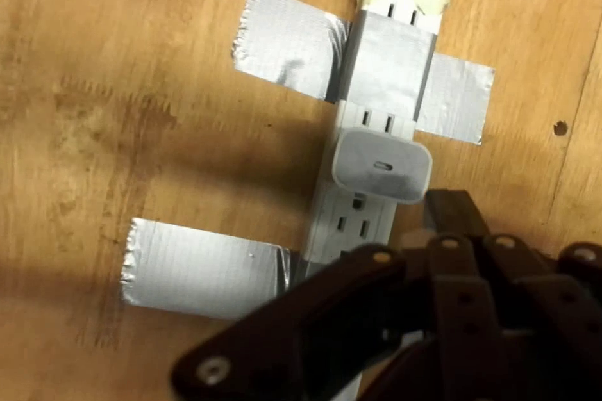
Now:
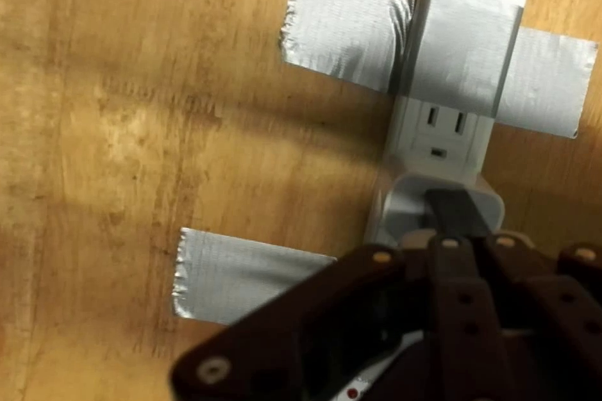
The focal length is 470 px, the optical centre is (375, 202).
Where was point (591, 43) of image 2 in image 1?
[489, 69]
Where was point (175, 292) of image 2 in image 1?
[124, 280]
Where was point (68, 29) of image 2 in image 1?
[29, 30]
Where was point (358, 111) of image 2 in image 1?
[301, 115]
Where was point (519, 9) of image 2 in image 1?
[434, 36]
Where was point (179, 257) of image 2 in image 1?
[129, 246]
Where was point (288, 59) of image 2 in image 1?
[239, 67]
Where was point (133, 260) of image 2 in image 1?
[81, 249]
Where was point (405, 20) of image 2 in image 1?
[341, 41]
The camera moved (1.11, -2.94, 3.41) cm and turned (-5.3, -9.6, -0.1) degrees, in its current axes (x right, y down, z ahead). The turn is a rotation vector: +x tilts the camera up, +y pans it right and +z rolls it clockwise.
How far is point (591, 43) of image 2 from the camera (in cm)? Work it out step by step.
In image 1: (489, 69)
Lens distortion: small
Corrected for the turn = (489, 69) rotated by (5.3, 9.6, 0.1) degrees = (582, 11)
Parallax in y = 11 − 43 = -32 px
Pixels from centre = 11 − 202 = -191 px
Depth = (focal length × move down − pixels from centre × move ahead) ÷ parallax = (470 × (-2.94) − (-191) × 3.41) ÷ (-32) = (-1381.8 − (-651.31)) ÷ (-32) = -730.49 ÷ (-32) = 22.8 cm
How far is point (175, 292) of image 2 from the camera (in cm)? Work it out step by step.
In image 1: (124, 280)
Lens distortion: small
Corrected for the turn = (124, 280) rotated by (5.3, 9.6, 0.1) degrees = (220, 232)
Parallax in y = 232 − 292 = -60 px
Pixels from centre = 232 − 202 = 30 px
Depth = (focal length × move down − pixels from centre × move ahead) ÷ parallax = (470 × (-2.94) − 30 × 3.41) ÷ (-60) = (-1381.8 − 102.3) ÷ (-60) = -1484.1 ÷ (-60) = 24.7 cm
